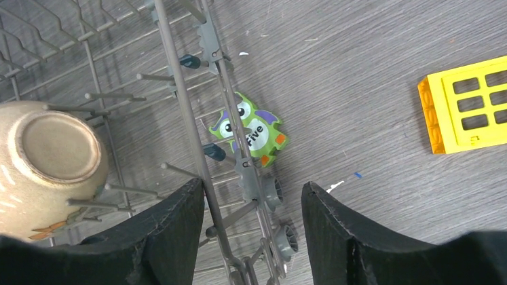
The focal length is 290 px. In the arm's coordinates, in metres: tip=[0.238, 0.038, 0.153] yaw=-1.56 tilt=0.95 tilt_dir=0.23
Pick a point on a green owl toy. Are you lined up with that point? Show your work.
Green owl toy: pixel (267, 141)
Spot straight below the gripper: (296, 177)
Offset right in the picture ≈ -0.025 m
Offset up in the picture ≈ 0.034 m
Picture right, in the arm's axes = (cos(yaw), sin(yaw)) = (cos(-1.56), sin(-1.56)) = (0.011, -1.000)
Picture up, in the arm's axes = (-sin(yaw), cos(yaw)) = (1.000, 0.011)
Move = offset right · picture right + offset up · picture up = -0.025 · (0.011, -1.000) + 0.034 · (1.000, 0.011) = (0.034, 0.025) m
Target = tip + move = (0.238, 0.038) + (0.034, 0.025) = (0.272, 0.063) m
Length of the move = √(0.034² + 0.025²) = 0.042 m
Lined up (within 0.02 m)? 0.042 ≥ 0.02, so no
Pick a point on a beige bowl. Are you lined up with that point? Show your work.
Beige bowl: pixel (41, 157)
Spot straight below the gripper: (296, 177)
Offset right in the picture ≈ -0.154 m
Offset up in the picture ≈ 0.017 m
Picture right, in the arm's axes = (cos(yaw), sin(yaw)) = (cos(-1.56), sin(-1.56)) = (0.011, -1.000)
Picture up, in the arm's axes = (-sin(yaw), cos(yaw)) = (1.000, 0.011)
Move = offset right · picture right + offset up · picture up = -0.154 · (0.011, -1.000) + 0.017 · (1.000, 0.011) = (0.015, 0.154) m
Target = tip + move = (0.238, 0.038) + (0.015, 0.154) = (0.253, 0.192) m
Length of the move = √(0.015² + 0.154²) = 0.155 m
Lined up (within 0.02 m)? 0.155 ≥ 0.02, so no
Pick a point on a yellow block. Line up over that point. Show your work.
Yellow block: pixel (484, 98)
Spot straight below the gripper: (296, 177)
Offset right in the picture ≈ 0.147 m
Offset up in the picture ≈ 0.062 m
Picture right, in the arm's axes = (cos(yaw), sin(yaw)) = (cos(-1.56), sin(-1.56)) = (0.011, -1.000)
Picture up, in the arm's axes = (-sin(yaw), cos(yaw)) = (1.000, 0.011)
Move = offset right · picture right + offset up · picture up = 0.147 · (0.011, -1.000) + 0.062 · (1.000, 0.011) = (0.064, -0.146) m
Target = tip + move = (0.238, 0.038) + (0.064, -0.146) = (0.302, -0.108) m
Length of the move = √(0.064² + (-0.146)²) = 0.159 m
Lined up before the move (within 0.02 m)? 0.159 ≥ 0.02, so no
